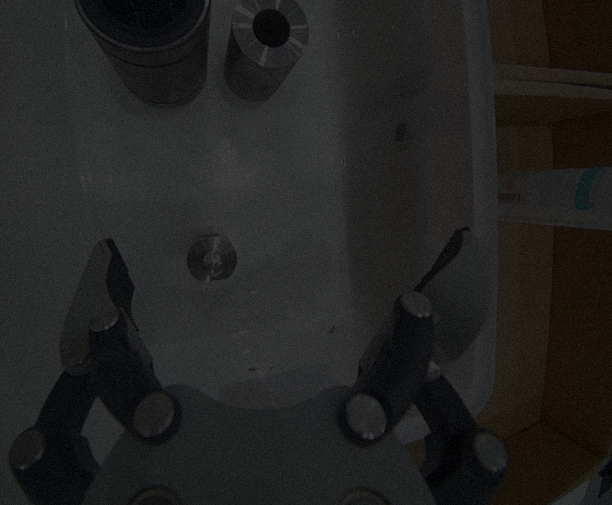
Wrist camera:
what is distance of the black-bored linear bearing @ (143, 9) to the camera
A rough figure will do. Approximately 0.12 m.
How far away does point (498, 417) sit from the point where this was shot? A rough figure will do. Approximately 0.30 m.
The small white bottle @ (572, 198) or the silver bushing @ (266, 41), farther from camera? The small white bottle.
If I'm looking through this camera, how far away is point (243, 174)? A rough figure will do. Approximately 0.18 m.
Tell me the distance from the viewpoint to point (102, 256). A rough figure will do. Approximately 0.10 m.
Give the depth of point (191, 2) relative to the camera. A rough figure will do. Approximately 0.09 m.
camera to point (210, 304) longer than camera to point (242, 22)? Yes.
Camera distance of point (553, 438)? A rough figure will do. Approximately 0.31 m.
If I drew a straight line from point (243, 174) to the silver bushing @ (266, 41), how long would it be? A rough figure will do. Approximately 0.08 m.
